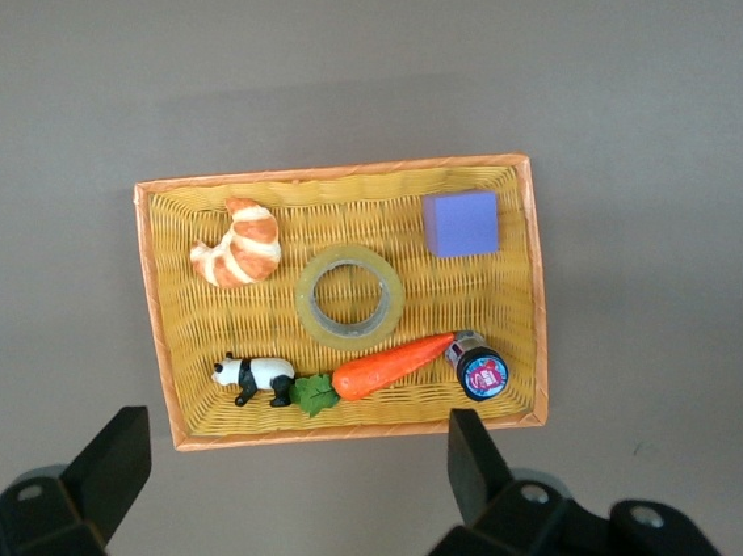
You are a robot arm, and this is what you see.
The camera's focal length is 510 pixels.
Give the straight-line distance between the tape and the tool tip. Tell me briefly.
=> approx 14.6 inches
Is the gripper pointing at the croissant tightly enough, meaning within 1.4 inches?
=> Nope.
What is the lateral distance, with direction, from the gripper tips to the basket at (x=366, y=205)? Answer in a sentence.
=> I'd say 1.9 inches right.
